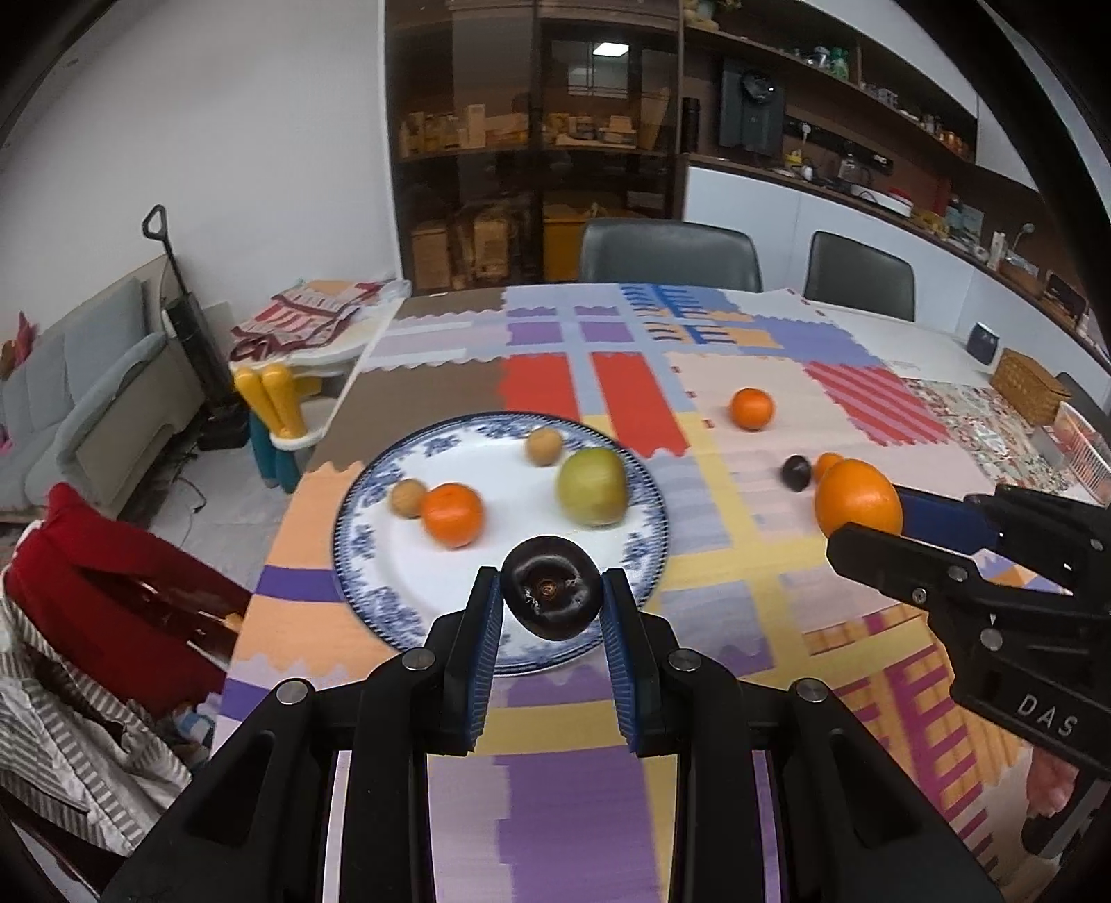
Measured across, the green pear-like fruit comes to 4.5 cm.
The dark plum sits 11.0 cm from the camera.
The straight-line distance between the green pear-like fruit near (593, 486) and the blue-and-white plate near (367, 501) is 15.5 cm.
